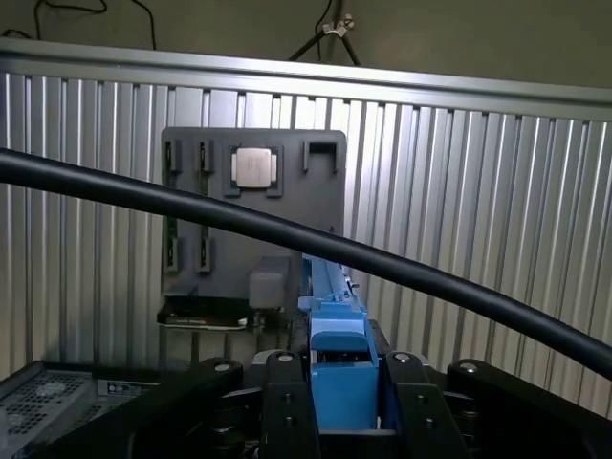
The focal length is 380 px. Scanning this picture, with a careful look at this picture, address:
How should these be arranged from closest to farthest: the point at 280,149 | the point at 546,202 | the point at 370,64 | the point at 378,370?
the point at 378,370 → the point at 280,149 → the point at 546,202 → the point at 370,64

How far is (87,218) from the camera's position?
1.421ft

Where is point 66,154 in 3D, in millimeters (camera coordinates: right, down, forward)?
(-273, -90, 425)

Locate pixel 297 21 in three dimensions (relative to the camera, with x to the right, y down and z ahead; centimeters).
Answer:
(-2.6, -70.6, 124.3)

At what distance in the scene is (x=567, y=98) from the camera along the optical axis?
43.5 centimetres

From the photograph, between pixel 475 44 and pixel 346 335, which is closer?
pixel 346 335

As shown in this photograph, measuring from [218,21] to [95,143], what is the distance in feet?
3.313

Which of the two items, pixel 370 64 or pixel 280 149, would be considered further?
pixel 370 64

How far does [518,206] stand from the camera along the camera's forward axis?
17.43 inches

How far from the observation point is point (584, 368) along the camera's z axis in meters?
0.457

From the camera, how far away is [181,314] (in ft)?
1.231

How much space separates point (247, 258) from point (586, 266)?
40.7 cm

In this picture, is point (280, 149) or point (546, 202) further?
point (546, 202)

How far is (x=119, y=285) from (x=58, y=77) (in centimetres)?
24.4

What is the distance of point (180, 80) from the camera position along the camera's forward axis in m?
0.419

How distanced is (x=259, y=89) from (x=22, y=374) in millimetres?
411

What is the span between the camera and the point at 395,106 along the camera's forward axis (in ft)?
1.407

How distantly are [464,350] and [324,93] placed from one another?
1.148 ft

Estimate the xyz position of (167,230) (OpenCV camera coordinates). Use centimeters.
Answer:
(-15.1, -0.3, 41.2)

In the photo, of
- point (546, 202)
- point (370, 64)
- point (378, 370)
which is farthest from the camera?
point (370, 64)

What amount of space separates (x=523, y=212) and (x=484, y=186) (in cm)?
5.9

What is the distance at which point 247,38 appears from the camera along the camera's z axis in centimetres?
123.8

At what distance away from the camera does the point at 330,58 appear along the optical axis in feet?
3.809
